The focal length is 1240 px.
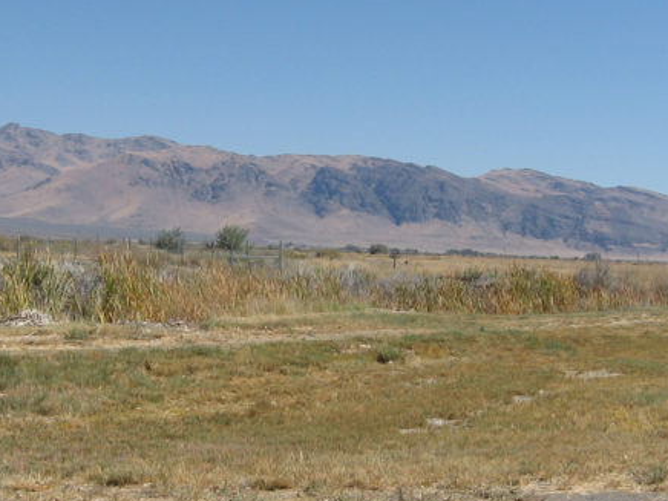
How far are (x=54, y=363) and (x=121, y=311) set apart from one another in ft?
41.9

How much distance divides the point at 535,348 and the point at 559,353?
2.51ft

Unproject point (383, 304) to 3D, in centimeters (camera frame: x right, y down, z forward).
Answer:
(168, 183, 4193)

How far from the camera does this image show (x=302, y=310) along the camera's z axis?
3519 cm

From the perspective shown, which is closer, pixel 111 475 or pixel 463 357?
pixel 111 475

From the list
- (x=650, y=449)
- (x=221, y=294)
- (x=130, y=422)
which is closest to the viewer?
(x=650, y=449)

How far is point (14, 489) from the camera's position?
398 inches

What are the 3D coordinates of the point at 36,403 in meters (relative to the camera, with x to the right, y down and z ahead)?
(-4.04, 2.08, 16.79)

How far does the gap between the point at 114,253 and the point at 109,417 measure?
21.2m

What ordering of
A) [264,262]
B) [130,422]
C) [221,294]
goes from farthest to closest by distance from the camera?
[264,262] → [221,294] → [130,422]

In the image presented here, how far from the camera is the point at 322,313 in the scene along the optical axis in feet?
114

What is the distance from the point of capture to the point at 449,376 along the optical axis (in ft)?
73.2

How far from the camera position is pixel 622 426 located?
15.3 metres

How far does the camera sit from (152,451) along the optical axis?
1307 centimetres

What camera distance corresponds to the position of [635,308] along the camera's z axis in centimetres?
4285

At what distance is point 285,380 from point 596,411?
6.22m

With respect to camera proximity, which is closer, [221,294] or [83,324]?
[83,324]

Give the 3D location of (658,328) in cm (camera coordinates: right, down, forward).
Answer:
(916, 222, 3498)

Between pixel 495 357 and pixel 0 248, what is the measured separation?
162 feet

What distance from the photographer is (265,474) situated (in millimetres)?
10962

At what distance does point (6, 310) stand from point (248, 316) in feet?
20.5

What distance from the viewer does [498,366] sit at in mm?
23894

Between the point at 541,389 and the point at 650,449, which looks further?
the point at 541,389
